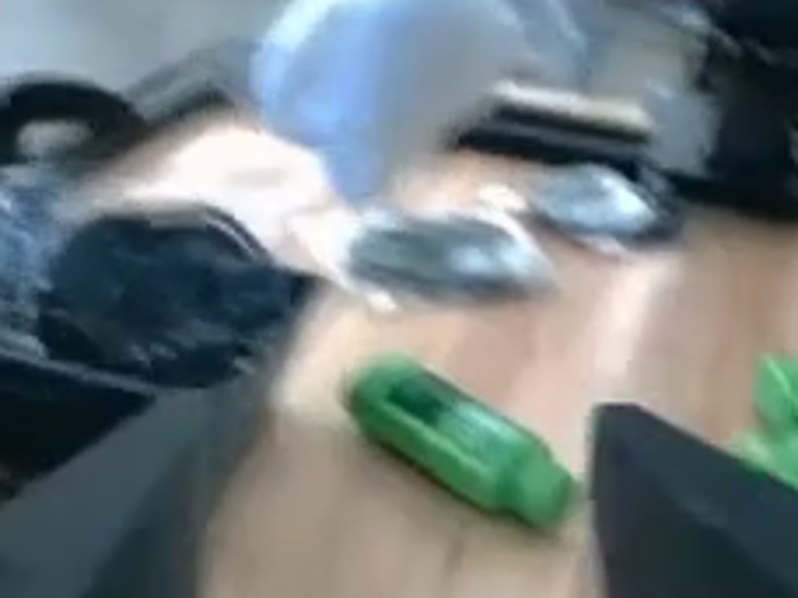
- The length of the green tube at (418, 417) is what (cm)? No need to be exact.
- roughly 10 cm
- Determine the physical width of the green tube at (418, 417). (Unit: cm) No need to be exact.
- roughly 3 cm
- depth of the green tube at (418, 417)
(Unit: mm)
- roughly 440 mm
